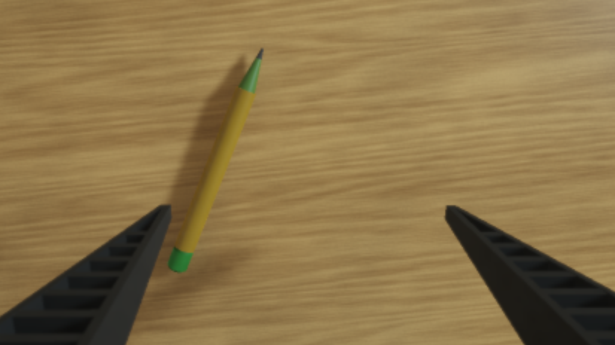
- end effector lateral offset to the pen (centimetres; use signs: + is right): -3.1
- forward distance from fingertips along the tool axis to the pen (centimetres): 2.9
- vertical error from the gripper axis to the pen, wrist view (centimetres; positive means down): -0.3
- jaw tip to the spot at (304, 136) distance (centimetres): 4.0
